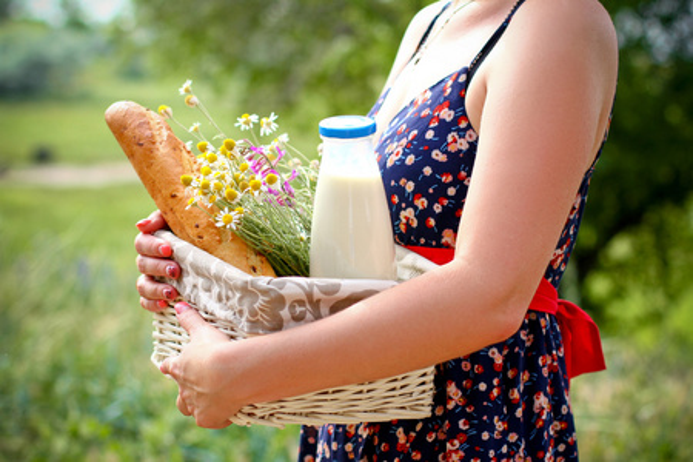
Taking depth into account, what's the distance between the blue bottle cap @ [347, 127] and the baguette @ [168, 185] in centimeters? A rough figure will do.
Roughly 19 cm in a straight line.
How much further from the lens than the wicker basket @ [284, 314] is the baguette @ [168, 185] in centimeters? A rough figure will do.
14 cm more distance.
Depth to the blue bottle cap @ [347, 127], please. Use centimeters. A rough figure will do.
Looks like 92 cm.
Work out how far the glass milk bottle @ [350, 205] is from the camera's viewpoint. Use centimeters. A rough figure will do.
Somewhere near 93 cm.
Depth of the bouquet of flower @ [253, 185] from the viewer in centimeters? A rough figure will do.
94 cm from the camera.
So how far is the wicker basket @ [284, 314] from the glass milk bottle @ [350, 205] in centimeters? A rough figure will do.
Roughly 12 cm.
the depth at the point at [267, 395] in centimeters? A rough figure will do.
That's 86 cm.
